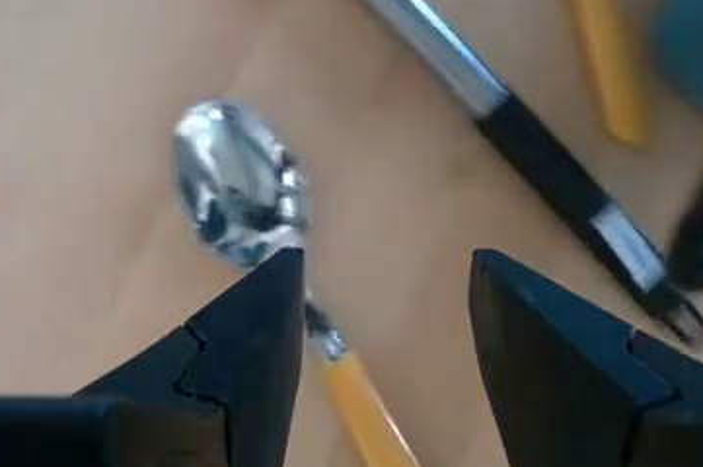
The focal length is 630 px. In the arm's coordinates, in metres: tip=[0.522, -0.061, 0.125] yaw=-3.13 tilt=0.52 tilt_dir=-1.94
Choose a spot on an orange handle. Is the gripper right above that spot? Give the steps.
Orange handle: pixel (372, 429)
Going straight down, the gripper lands at: (285, 261)
Error right in the image ≈ 0.031 m
Error up in the image ≈ -0.058 m
Image right, in the arm's axes = (cos(yaw), sin(yaw)) = (cos(-3.13), sin(-3.13)) = (-1.000, -0.012)
Image up, in the arm's axes = (-sin(yaw), cos(yaw)) = (0.012, -1.000)
Move = error right × image right + error up × image up = 0.031 × (-1.000, -0.012) + (-0.058) × (0.012, -1.000) = (-0.032, 0.058) m
New position = tip + move = (0.522, -0.061) + (-0.032, 0.058) = (0.490, -0.003) m
Distance to move = √((-0.032)² + 0.058²) = 0.066 m
Lined up (within 0.02 m)? 0.066 ≥ 0.02, so no
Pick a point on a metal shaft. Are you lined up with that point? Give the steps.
Metal shaft: pixel (458, 65)
Going straight down, the gripper lands at: (285, 261)
Error right in the image ≈ 0.063 m
Error up in the image ≈ 0.073 m
Image right, in the arm's axes = (cos(yaw), sin(yaw)) = (cos(-3.13), sin(-3.13)) = (-1.000, -0.012)
Image up, in the arm's axes = (-sin(yaw), cos(yaw)) = (0.012, -1.000)
Move = error right × image right + error up × image up = 0.063 × (-1.000, -0.012) + 0.073 × (0.012, -1.000) = (-0.062, -0.074) m
New position = tip + move = (0.522, -0.061) + (-0.062, -0.074) = (0.460, -0.135) m
Distance to move = √((-0.062)² + (-0.074)²) = 0.097 m
Lined up (within 0.02 m)? 0.097 ≥ 0.02, so no
